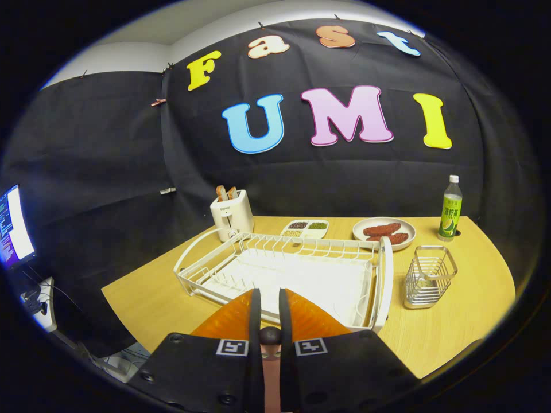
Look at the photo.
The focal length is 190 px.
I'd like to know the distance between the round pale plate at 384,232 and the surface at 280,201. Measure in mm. 493 millimetres
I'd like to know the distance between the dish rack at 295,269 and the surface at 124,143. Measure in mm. 1085 millimetres
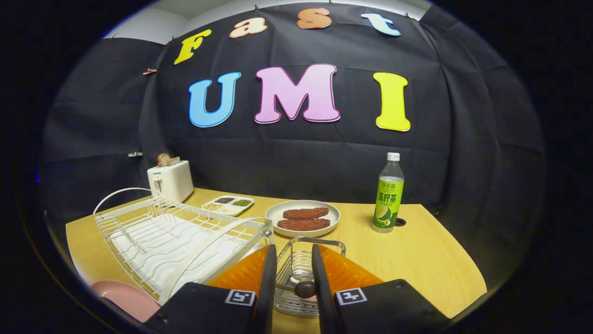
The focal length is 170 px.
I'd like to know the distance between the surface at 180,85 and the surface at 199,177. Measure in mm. 630 millimetres
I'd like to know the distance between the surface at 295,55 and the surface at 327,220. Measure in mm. 762 millimetres
